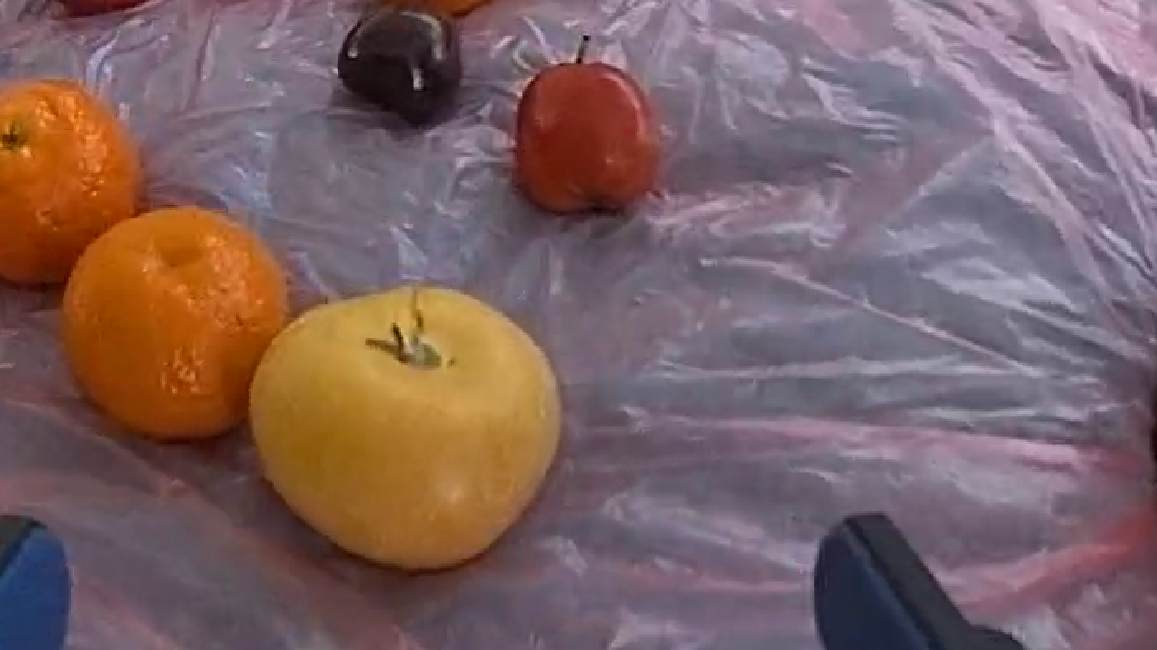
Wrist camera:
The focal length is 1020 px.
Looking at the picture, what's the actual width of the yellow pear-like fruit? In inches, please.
I'd say 2.0in.
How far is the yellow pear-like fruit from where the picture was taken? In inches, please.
Estimated at 6.3in.
